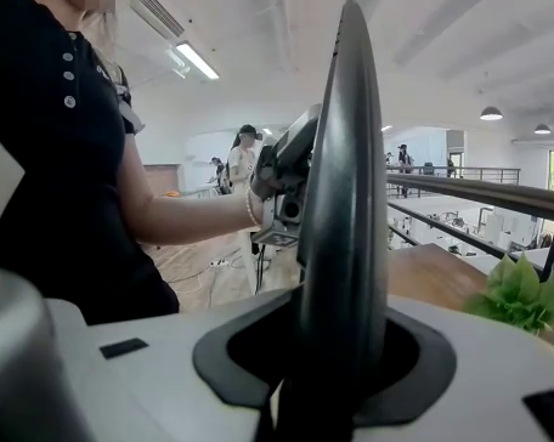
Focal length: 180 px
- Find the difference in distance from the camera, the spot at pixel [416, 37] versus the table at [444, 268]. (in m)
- 1.19 m
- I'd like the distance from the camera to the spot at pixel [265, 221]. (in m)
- 0.23 m
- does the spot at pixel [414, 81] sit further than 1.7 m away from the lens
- Yes
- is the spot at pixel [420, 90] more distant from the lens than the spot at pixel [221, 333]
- Yes
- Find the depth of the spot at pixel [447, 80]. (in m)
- 2.33 m
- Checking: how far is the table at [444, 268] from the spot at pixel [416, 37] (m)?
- 4.00 m
